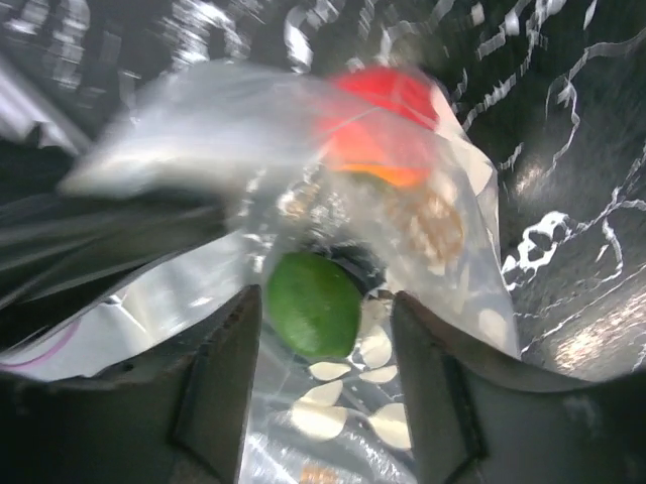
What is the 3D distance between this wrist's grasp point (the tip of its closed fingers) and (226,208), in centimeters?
5.2

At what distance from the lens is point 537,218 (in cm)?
25.6

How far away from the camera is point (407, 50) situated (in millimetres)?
256

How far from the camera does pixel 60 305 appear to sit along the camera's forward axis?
113mm

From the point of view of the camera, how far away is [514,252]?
0.878ft

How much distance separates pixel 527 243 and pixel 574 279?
38 millimetres

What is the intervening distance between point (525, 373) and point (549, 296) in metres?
0.227

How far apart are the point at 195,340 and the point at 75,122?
399mm

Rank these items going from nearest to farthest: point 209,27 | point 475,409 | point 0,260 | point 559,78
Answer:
point 475,409 → point 0,260 → point 559,78 → point 209,27

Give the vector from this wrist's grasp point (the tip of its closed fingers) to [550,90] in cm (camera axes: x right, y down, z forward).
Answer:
(13.5, -11.2, 8.3)

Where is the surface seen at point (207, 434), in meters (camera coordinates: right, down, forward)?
(-0.026, 0.041, 0.086)

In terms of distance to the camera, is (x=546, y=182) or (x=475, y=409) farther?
(x=546, y=182)

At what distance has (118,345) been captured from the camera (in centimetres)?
46.9

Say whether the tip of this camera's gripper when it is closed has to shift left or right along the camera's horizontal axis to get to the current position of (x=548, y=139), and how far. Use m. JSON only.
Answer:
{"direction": "right", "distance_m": 0.138}

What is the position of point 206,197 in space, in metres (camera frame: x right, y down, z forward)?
(-0.035, -0.014, 0.114)

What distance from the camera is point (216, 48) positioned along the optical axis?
1.011ft

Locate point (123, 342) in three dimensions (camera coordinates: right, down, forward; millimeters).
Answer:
(-240, 113, 463)

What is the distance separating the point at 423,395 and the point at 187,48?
325 mm

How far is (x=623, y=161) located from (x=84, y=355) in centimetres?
59.1

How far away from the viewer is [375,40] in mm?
262

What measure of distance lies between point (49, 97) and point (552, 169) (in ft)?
1.511

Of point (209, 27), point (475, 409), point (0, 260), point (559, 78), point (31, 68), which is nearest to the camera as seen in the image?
point (475, 409)

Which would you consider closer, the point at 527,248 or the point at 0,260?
the point at 0,260

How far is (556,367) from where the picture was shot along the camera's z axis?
0.280 metres

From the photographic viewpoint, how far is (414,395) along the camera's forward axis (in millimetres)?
110

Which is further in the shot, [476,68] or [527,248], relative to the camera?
[527,248]

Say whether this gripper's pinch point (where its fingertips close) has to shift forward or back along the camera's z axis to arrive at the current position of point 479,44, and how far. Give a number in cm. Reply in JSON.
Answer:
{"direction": "forward", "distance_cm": 9.0}
